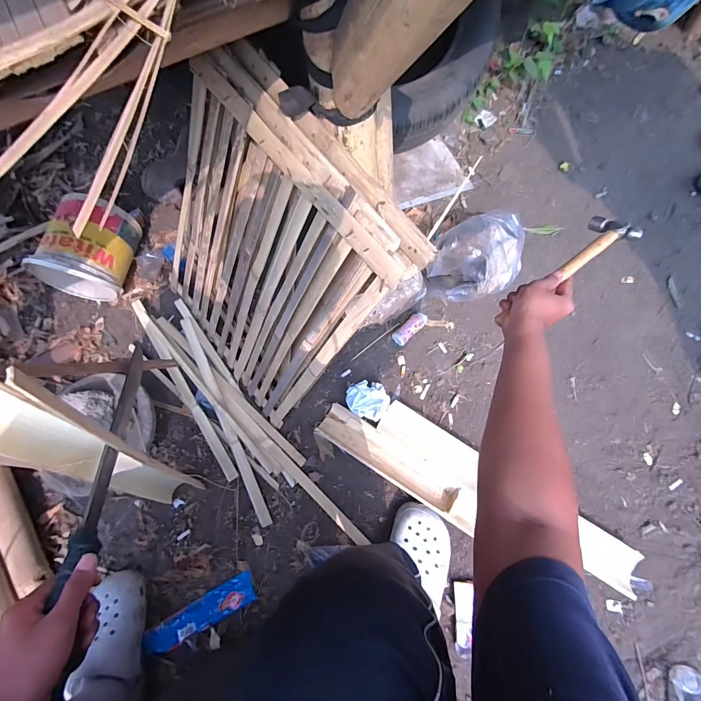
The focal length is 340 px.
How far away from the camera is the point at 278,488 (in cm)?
72.0

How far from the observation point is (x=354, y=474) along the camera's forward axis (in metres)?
0.721

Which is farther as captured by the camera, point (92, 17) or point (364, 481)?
point (364, 481)

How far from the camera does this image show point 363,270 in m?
0.445

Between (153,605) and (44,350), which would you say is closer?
(153,605)

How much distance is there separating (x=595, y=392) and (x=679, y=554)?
0.320 m

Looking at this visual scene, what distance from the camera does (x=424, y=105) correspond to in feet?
2.596

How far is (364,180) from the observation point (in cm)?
43.1

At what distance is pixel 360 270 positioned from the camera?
0.445 metres

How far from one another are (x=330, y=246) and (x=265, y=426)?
44.0 cm

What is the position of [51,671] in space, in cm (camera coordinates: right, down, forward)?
(-28.1, 30.2, 31.8)

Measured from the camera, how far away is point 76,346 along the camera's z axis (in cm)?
82.7

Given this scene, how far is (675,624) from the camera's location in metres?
0.609

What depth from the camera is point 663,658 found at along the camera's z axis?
23.19 inches

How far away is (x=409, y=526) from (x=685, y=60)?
4.696 ft

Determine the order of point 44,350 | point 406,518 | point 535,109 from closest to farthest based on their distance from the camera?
point 406,518 → point 44,350 → point 535,109

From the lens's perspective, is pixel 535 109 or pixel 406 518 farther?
pixel 535 109

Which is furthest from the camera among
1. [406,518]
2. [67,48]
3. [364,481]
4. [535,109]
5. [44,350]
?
[535,109]

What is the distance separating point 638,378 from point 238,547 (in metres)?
0.918

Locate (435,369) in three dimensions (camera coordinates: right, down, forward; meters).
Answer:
(0.194, 0.043, 0.771)

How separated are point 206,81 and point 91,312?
2.129 feet

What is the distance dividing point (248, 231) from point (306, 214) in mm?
155

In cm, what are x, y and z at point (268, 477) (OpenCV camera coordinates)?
(-17.6, 27.1, 72.3)
